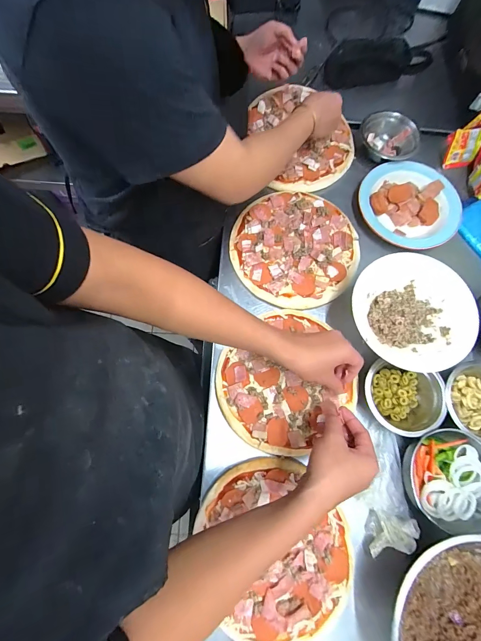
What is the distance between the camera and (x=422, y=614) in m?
0.423

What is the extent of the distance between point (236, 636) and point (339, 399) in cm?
36.4

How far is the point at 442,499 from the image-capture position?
0.472 m

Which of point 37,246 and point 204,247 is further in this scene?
point 204,247

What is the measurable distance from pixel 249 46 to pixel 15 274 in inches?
24.29

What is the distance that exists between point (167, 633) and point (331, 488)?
21.3cm

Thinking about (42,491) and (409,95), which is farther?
(409,95)

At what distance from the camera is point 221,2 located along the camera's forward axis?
0.713 meters

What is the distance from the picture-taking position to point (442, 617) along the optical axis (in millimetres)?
421

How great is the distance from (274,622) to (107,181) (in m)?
0.671

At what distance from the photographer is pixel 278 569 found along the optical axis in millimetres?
441

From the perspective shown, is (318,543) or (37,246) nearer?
(37,246)

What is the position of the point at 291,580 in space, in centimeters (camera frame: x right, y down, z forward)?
(7.3, 37.0, 43.4)

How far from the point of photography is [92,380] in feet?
0.770

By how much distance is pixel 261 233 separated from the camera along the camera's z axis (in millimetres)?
592

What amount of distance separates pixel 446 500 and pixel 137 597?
0.474 metres

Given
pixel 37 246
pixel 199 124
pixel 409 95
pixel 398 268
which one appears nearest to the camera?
pixel 37 246

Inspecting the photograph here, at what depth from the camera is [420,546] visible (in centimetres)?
43.0

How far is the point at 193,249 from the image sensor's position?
23.84 inches

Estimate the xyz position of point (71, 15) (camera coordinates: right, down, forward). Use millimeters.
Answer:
(-137, -248, 247)

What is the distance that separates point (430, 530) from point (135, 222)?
0.665 m

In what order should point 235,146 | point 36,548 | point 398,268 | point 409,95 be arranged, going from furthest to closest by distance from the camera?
point 409,95, point 398,268, point 235,146, point 36,548

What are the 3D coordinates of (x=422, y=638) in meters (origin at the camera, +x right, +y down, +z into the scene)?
(0.250, 0.436, 0.418)
